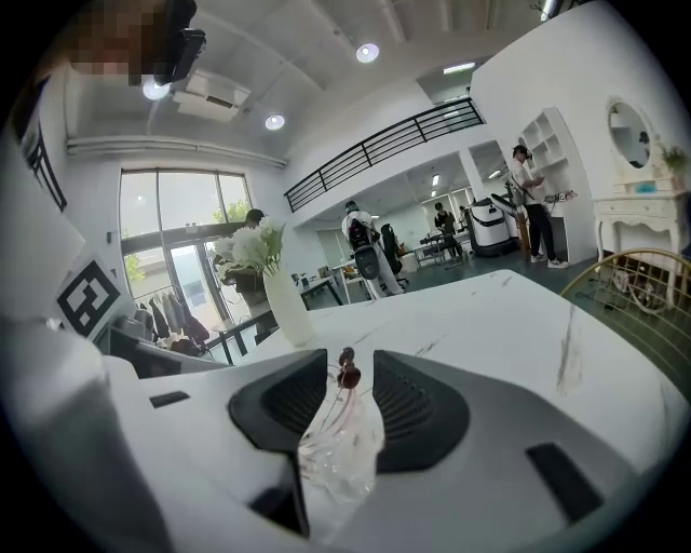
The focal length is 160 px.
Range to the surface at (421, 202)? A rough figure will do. Its depth is about 489 centimetres.
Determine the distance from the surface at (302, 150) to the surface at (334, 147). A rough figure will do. Roughly 89 centimetres in a straight line.
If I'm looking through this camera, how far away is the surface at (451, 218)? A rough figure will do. Estimated at 217 centimetres.
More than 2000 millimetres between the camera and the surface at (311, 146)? yes
